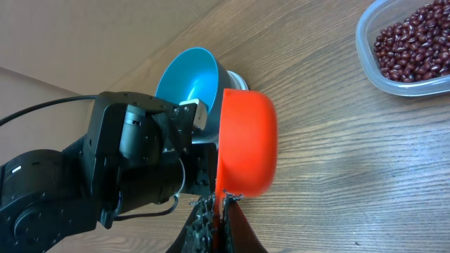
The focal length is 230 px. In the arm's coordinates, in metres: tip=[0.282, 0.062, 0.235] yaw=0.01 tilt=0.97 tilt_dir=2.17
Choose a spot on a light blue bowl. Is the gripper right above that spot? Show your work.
Light blue bowl: pixel (195, 77)
Spot straight below the gripper: (350, 205)
Error right in the image ≈ -0.234 m
Error up in the image ≈ 0.238 m
Image right, in the arm's axes = (cos(yaw), sin(yaw)) = (cos(0.01), sin(0.01)) = (1.000, 0.010)
Image up, in the arm's axes = (-sin(yaw), cos(yaw)) = (-0.010, 1.000)
Move = error right · image right + error up · image up = -0.234 · (1.000, 0.010) + 0.238 · (-0.010, 1.000) = (-0.236, 0.236) m
New position = tip + move = (0.282, 0.062) + (-0.236, 0.236) = (0.046, 0.298) m
Distance to move = √((-0.236)² + 0.236²) = 0.334 m
Lined up (within 0.02 m)? 0.334 ≥ 0.02, so no
